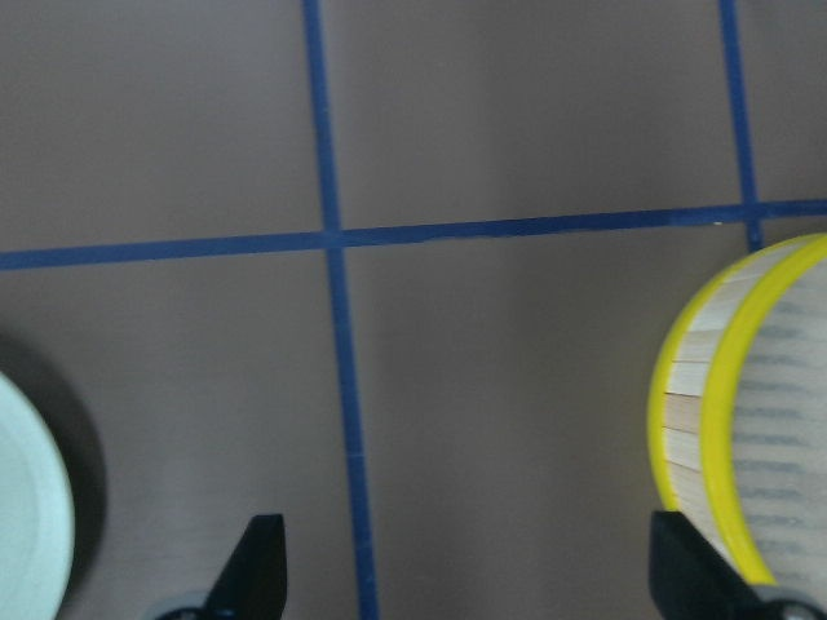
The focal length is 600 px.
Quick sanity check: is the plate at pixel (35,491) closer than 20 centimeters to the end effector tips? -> No
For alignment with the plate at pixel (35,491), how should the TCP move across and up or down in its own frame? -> 20.6 centimeters left, then 4.8 centimeters down
